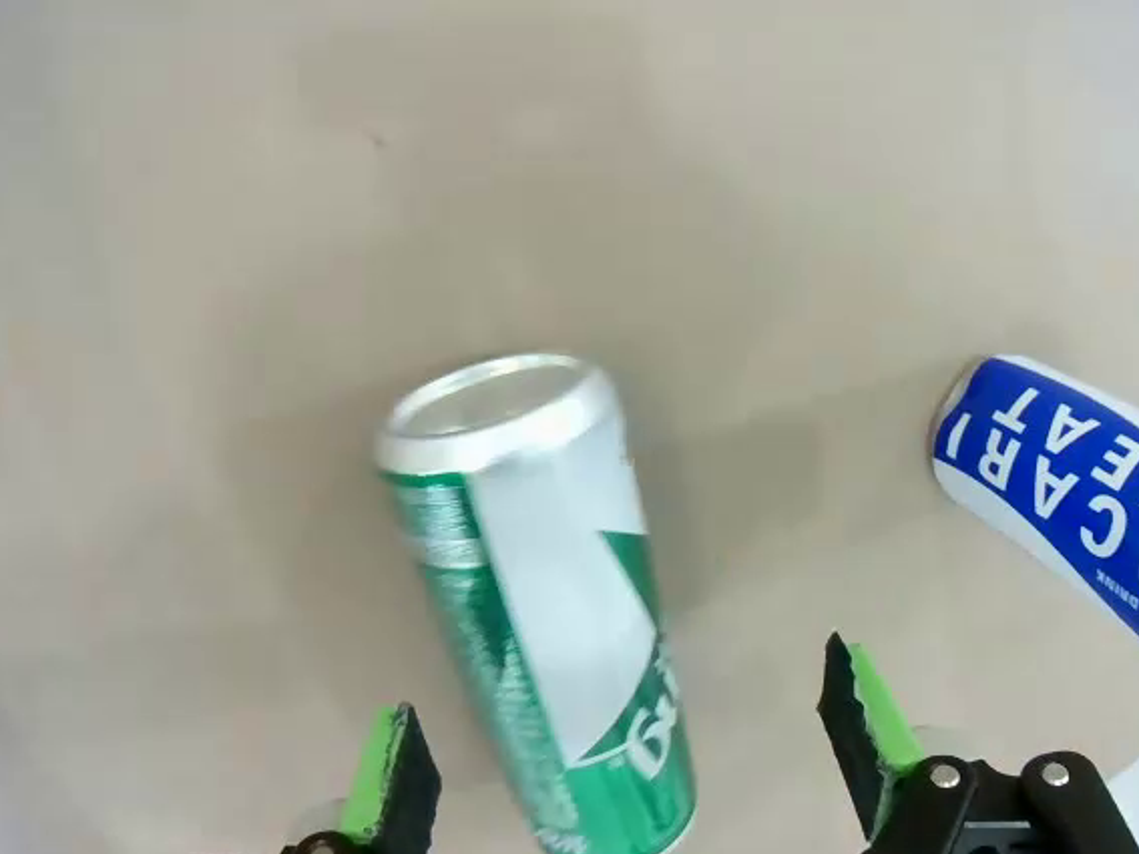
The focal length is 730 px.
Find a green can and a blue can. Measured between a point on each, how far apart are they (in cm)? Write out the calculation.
Green can: pixel (549, 605), depth ≈ 14.1 cm
Blue can: pixel (1089, 523), depth ≈ 14.3 cm
Difference across the image ≈ 12.6 cm
Depth difference = 14.3 - 14.1 = 0.2 cm
Total distance = √(difference across the image² + depth difference²) = √(12.6² + 0.2²) = 12.6 cm
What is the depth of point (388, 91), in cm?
14.0
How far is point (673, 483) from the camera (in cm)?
19.3
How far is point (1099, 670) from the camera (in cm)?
28.8
